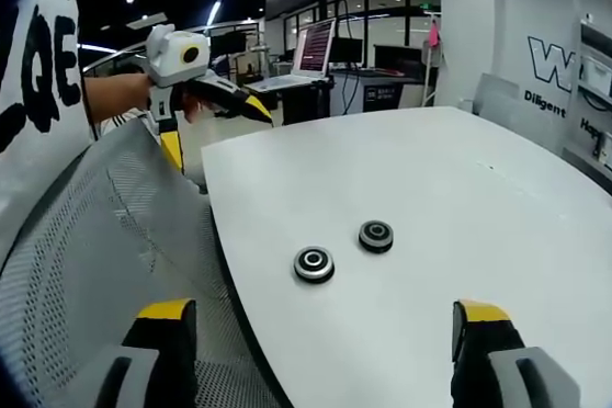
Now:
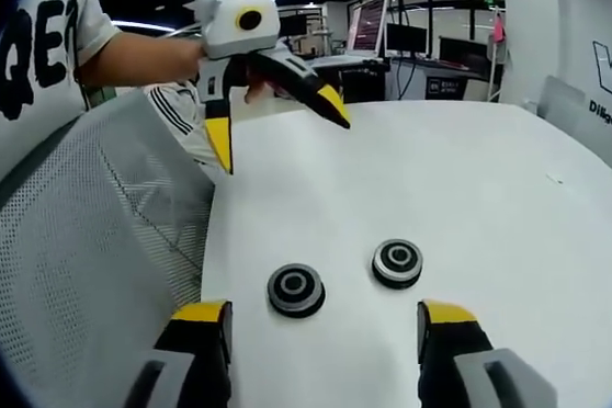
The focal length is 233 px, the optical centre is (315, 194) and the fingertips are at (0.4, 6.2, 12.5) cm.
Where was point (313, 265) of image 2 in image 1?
[316, 247]
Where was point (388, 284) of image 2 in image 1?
[372, 249]
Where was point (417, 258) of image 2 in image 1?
[389, 231]
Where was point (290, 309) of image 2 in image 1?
[314, 277]
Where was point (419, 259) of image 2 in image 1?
[390, 231]
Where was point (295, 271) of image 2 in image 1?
[311, 251]
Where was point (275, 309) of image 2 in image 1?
[301, 279]
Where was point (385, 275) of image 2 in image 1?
[369, 244]
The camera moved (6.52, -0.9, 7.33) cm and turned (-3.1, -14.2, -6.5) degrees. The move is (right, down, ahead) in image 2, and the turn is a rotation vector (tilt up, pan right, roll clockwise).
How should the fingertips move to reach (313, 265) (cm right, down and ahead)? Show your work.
Same point in image 1: (316, 247)
Lens distortion: small
With the camera's turn undone = (316, 247) rotated by (3.1, 14.2, 6.5) degrees = (369, 238)
Shift in x = 369 - 313 = 56 px
Pixels from centre = 369 - 315 = 54 px
Depth = (focal length · move right - pixels from centre · move ahead) / shift = (233 · 6.52 - 54 · 7.33) / 56 = (1519.16 - 395.82) / 56 = 1123.34 / 56 = 20.1 cm
Right of the camera ≈ -0.3 cm
Down from the camera ≈ 6.3 cm
From the fingertips = (right, down, depth) - fingertips = (-0.3, 6.3, 20.1) - (0.4, 6.2, 12.5) = (-0.7, 0.1, 7.6) cm
Between the fingers? no
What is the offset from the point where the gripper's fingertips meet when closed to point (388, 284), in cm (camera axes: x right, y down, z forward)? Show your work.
Same point in image 1: (372, 249)
Lens distortion: too large to triangulate
Depth by eye ≈ 17.0 cm
Right of the camera ≈ 5.8 cm
Down from the camera ≈ 7.2 cm
From the fingertips = (right, down, depth) - fingertips = (5.8, 7.2, 17.0) - (0.4, 6.2, 12.5) = (5.4, 1.0, 4.5) cm
Between the fingers? no
